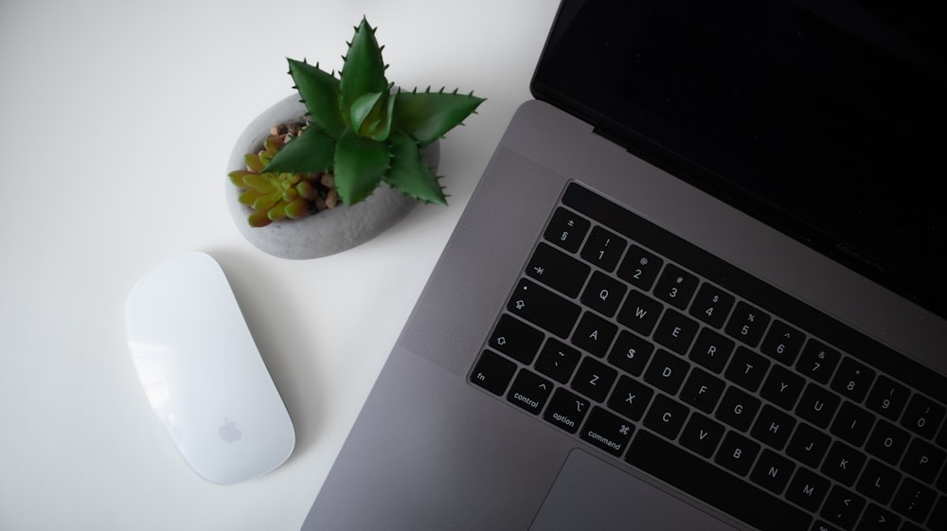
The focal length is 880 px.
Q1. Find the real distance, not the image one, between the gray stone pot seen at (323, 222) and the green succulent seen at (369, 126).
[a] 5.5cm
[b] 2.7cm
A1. a

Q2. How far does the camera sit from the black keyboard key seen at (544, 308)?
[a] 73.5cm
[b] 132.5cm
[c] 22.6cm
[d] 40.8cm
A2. d

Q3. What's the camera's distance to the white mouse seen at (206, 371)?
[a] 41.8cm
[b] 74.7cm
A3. a

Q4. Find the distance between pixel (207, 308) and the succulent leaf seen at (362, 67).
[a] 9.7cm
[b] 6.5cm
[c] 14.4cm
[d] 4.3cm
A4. c

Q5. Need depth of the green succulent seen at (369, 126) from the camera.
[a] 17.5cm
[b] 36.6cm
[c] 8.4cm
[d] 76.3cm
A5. b

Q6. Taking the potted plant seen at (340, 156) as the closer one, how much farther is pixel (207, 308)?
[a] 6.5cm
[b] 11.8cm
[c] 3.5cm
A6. a

